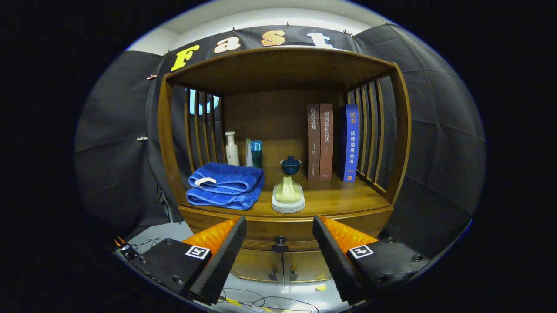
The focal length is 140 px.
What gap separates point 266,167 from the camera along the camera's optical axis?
58.8 centimetres

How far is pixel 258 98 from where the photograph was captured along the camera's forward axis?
52.1 cm

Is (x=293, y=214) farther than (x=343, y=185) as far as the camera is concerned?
No

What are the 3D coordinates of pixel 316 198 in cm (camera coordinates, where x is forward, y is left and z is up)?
(33.4, -8.4, -10.0)

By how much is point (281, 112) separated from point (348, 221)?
1.592 ft

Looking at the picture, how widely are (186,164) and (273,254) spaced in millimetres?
1050

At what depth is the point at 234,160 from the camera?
1.572 ft

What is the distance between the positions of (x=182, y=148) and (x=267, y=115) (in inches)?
31.99

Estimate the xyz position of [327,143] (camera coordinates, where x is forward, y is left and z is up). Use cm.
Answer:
(40.0, -13.4, 6.3)

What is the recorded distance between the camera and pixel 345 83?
14.64 inches

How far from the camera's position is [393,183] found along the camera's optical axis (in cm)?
24.8

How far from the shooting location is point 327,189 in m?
0.372

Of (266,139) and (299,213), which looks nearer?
(299,213)

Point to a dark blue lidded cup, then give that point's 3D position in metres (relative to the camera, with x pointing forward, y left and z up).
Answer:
(290, 165), at (0.471, -0.028, -0.013)

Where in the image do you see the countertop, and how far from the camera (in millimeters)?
[339,197], 324 millimeters

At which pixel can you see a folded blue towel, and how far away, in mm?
[226, 186], 310 mm

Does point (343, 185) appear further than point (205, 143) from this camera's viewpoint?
No

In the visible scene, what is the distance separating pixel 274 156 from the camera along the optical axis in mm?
586

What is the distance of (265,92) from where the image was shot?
1.681ft

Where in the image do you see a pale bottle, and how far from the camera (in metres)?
(231,149), 0.467 metres

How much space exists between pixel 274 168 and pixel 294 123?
0.730 ft

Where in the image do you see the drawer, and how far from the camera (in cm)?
(283, 232), 26.7 cm

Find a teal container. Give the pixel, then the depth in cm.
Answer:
(257, 153), 46.1 cm
